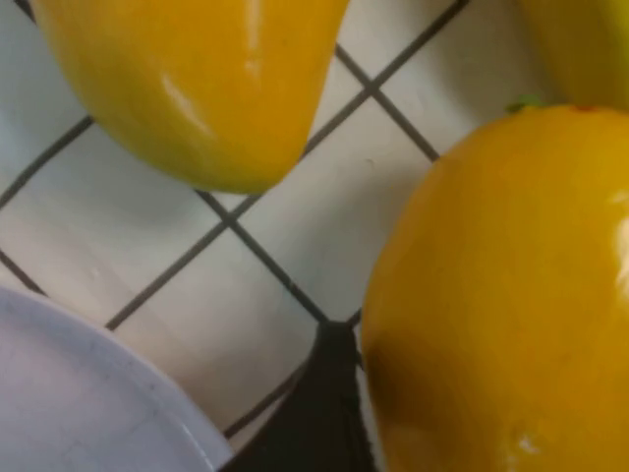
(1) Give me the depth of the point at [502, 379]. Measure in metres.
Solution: It's 0.082 m away.
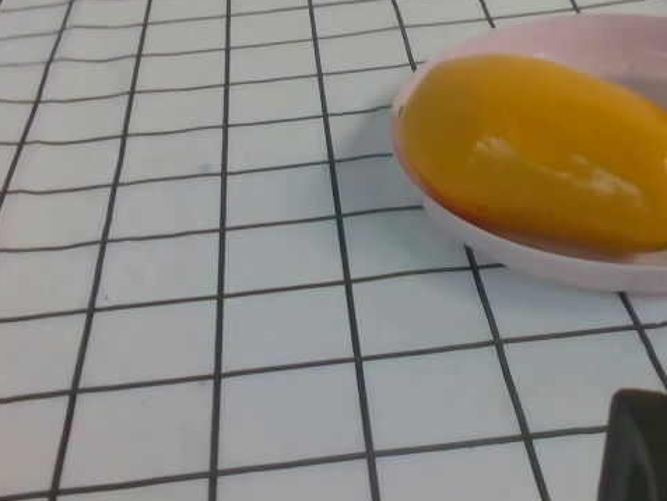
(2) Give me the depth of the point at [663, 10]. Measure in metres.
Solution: It's 0.452 m away.
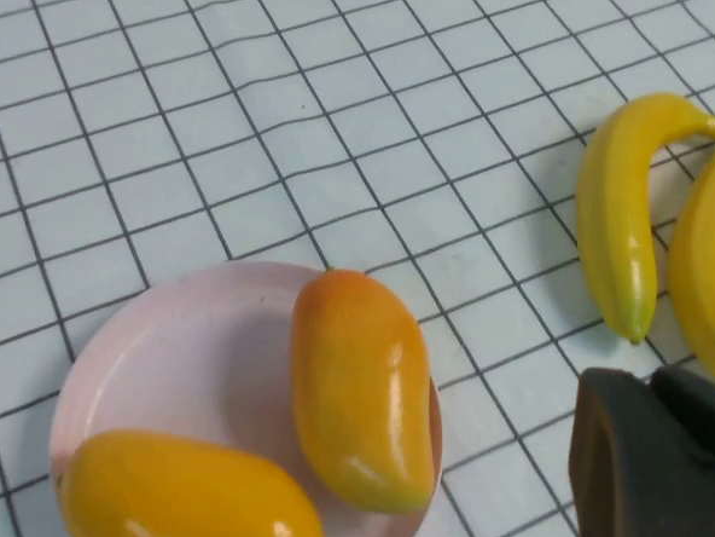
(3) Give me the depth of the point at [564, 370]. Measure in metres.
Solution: It's 0.389 m away.
